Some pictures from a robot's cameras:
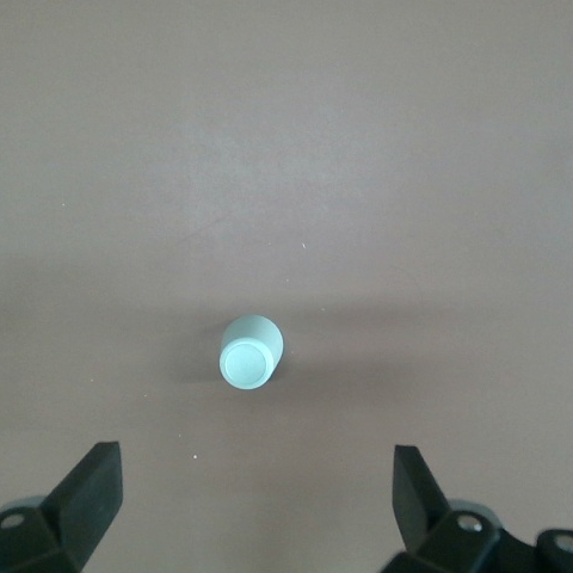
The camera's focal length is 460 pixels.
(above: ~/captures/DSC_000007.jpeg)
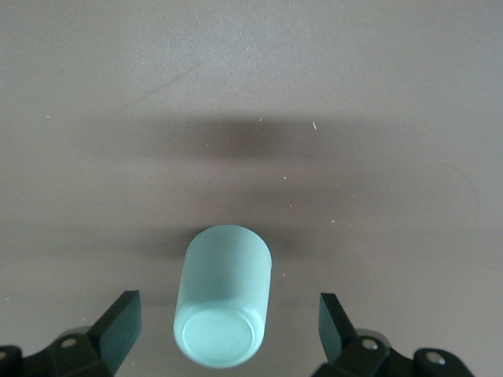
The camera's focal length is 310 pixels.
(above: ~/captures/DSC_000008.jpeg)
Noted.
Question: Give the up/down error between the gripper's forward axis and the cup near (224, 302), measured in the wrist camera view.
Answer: 0.007 m down.

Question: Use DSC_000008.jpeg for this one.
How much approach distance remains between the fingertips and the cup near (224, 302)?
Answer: 0.011 m in the pointing direction.

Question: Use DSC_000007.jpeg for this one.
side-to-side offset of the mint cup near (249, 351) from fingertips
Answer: Around 0.031 m left.

